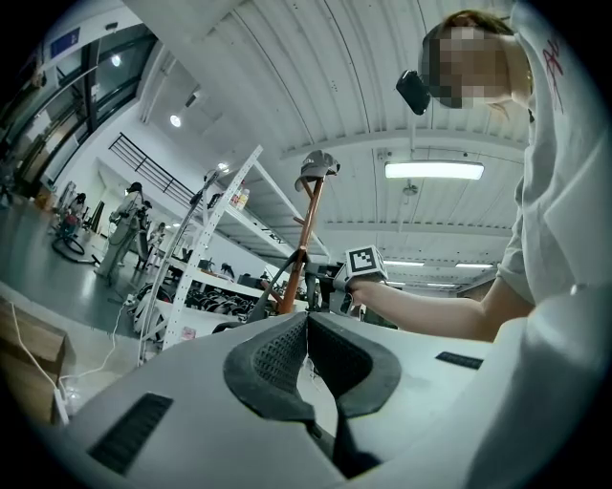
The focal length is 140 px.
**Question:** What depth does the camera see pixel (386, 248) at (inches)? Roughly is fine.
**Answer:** 153 inches

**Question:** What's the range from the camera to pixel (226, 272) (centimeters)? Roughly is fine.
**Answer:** 392 centimeters

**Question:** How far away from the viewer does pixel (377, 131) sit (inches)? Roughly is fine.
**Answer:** 52 inches

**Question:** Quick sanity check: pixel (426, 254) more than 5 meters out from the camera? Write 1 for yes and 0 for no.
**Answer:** 0

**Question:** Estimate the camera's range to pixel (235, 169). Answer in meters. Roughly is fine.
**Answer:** 1.06 meters

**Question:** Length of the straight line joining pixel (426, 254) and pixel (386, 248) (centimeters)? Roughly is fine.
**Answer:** 123 centimeters

